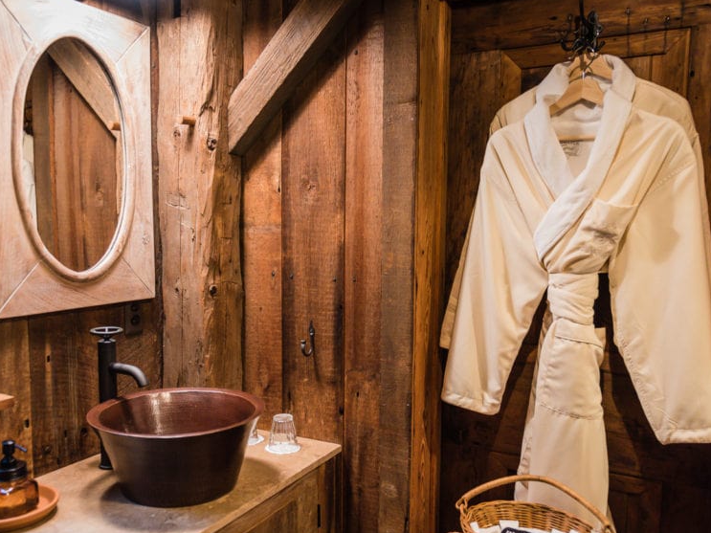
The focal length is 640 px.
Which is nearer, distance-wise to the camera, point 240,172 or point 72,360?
point 72,360

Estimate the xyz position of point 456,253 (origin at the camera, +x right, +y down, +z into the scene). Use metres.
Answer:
(0.29, -0.04, 1.84)

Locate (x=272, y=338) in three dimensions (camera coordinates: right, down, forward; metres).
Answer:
(-0.24, 0.21, 1.84)

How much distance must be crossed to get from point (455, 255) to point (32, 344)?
1.13 metres

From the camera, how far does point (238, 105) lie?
1.78 metres

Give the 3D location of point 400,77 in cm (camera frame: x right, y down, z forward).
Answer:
(11, -47, 163)

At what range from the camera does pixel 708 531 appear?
5.23 feet

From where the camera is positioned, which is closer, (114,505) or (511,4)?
(114,505)

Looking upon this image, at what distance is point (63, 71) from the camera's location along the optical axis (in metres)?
1.48

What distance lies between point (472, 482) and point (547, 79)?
1.11 meters

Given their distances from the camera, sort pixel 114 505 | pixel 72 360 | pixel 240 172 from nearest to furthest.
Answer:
1. pixel 114 505
2. pixel 72 360
3. pixel 240 172

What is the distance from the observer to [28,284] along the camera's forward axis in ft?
4.53

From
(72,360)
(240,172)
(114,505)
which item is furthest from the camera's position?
(240,172)

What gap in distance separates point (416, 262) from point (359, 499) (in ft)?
2.21

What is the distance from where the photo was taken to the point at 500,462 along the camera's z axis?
71.3 inches

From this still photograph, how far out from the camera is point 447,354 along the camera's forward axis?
1.80 metres

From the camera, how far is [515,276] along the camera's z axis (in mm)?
1639

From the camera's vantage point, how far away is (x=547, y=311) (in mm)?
1642

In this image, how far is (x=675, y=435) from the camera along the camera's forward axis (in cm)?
145

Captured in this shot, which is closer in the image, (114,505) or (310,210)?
(114,505)

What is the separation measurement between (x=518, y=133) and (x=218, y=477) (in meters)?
1.08

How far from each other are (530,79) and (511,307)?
0.61m

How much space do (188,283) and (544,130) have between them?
1001 mm
